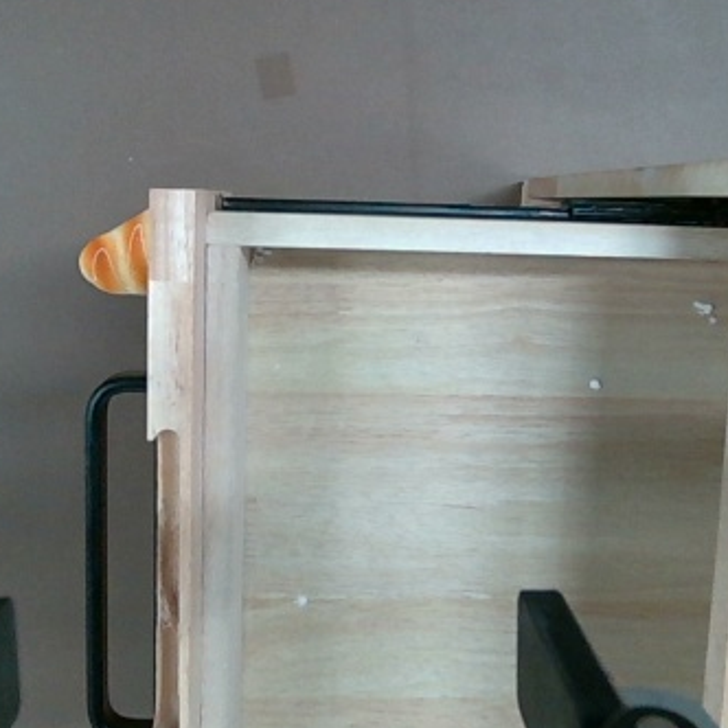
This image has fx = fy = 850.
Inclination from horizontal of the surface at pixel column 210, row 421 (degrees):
74 deg
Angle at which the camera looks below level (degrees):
78 deg
